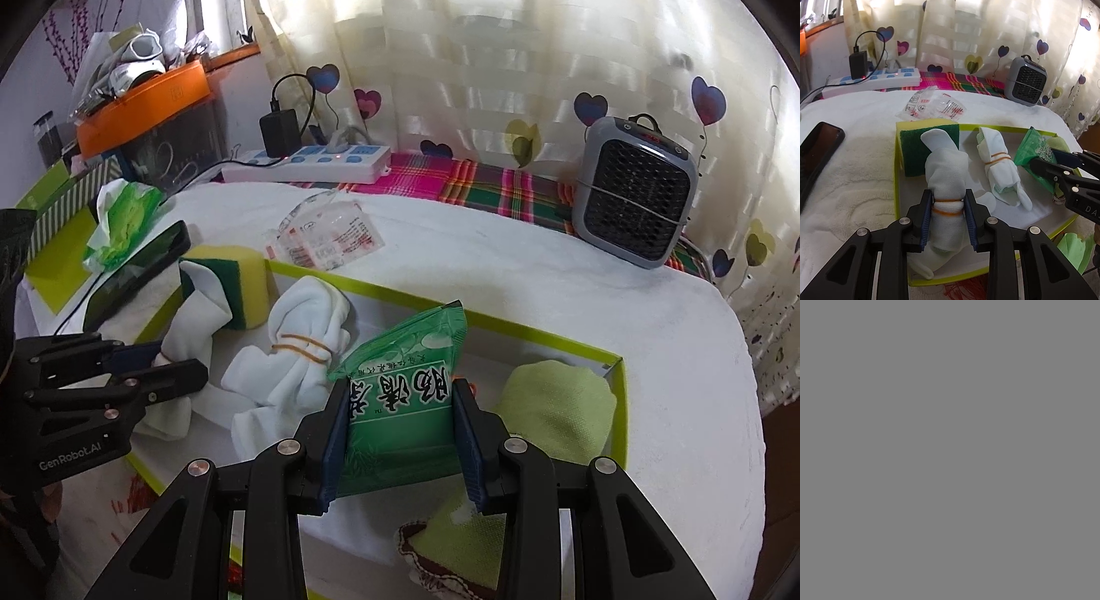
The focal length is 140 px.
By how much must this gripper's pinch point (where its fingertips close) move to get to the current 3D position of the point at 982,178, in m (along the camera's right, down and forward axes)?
(0.041, -0.008, 0.033)

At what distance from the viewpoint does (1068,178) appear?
0.320ft

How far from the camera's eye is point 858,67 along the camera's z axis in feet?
0.799

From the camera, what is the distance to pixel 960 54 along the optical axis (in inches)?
14.22

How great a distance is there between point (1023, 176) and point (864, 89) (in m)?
0.359

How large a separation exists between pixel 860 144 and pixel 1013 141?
222 millimetres

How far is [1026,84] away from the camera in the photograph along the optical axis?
1.044ft

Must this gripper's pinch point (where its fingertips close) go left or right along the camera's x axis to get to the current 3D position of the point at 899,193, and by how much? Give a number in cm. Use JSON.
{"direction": "left", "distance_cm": 4.6}

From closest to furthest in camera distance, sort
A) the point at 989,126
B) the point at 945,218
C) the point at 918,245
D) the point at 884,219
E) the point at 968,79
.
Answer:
the point at 918,245
the point at 945,218
the point at 884,219
the point at 989,126
the point at 968,79

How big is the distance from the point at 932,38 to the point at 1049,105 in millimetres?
574

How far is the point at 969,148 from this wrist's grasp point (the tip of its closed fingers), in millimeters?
77

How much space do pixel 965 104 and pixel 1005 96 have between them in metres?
0.172

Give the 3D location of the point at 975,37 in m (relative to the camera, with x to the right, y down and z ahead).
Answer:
(0.076, -0.333, 0.319)

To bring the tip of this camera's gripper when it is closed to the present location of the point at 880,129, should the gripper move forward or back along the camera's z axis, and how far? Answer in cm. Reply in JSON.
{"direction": "forward", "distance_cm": 5.5}

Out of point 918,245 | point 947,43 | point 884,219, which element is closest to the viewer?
point 918,245

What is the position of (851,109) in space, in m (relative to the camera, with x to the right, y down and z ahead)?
(-0.173, -0.075, 0.200)

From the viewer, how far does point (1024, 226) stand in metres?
0.131

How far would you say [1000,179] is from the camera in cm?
13.0

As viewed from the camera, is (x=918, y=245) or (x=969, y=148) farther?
(x=969, y=148)

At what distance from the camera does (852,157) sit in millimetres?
146

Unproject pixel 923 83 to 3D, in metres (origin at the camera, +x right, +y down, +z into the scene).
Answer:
(-0.067, -0.176, 0.338)

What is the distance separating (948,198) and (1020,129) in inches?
6.46

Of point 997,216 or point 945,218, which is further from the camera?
point 997,216

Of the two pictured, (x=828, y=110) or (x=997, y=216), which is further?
(x=828, y=110)

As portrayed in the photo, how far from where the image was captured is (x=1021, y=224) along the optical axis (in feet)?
0.437

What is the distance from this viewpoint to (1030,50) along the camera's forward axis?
0.361 metres

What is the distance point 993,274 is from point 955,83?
0.402m
